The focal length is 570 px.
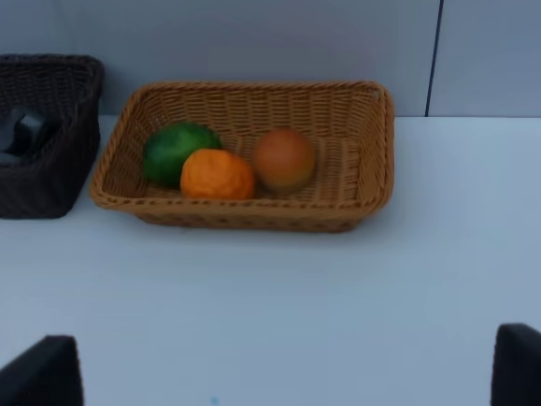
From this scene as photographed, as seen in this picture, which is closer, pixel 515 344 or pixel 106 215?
pixel 515 344

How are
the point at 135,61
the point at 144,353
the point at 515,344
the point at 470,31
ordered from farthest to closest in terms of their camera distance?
the point at 135,61
the point at 470,31
the point at 144,353
the point at 515,344

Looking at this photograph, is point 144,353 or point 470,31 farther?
point 470,31

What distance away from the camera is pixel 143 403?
1.527 feet

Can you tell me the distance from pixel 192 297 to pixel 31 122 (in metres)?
0.224

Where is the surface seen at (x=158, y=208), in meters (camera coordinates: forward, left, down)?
(0.521, 0.102, 0.005)

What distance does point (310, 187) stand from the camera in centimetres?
59.0

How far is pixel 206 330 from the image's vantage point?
50.4 centimetres

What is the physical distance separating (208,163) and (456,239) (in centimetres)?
24.4

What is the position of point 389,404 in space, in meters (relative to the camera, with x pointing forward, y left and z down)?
(0.444, -0.092, 0.157)

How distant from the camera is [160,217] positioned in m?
0.567

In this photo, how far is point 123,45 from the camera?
62.7cm

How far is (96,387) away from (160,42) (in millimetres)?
356

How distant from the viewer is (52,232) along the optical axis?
0.599 m

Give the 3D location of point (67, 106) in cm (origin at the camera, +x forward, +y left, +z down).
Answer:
(66.2, 23.3, -11.1)

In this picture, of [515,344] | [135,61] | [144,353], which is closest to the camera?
[515,344]

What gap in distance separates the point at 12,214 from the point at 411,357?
1.394 feet

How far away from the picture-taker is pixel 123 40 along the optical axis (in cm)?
62.2

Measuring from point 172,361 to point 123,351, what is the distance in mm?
46

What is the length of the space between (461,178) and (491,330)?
0.574 ft

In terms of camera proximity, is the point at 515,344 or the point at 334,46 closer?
the point at 515,344

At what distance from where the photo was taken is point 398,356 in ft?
1.540

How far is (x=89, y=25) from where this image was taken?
2.009ft
